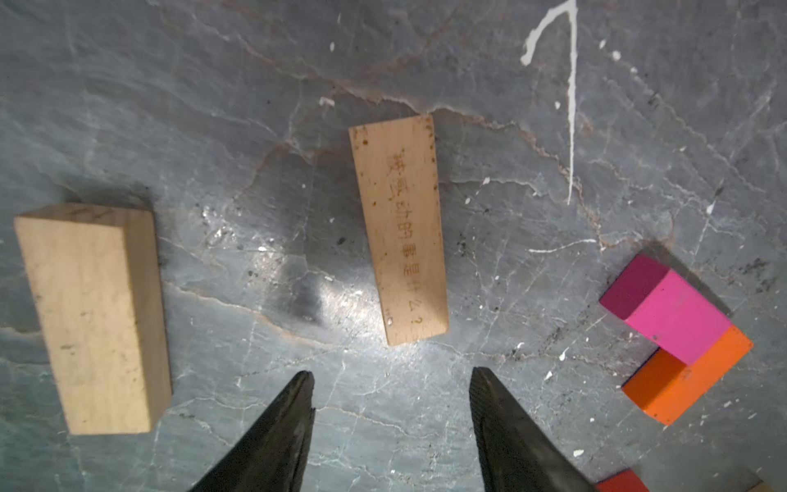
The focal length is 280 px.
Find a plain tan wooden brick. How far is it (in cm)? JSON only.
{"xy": [88, 247], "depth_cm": 7.7}
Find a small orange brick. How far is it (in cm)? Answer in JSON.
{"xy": [668, 385], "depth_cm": 14.4}
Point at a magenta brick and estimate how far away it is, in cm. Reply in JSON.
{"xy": [649, 298], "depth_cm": 11.9}
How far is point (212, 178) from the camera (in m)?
0.090
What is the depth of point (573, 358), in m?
0.146
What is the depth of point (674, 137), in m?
0.113
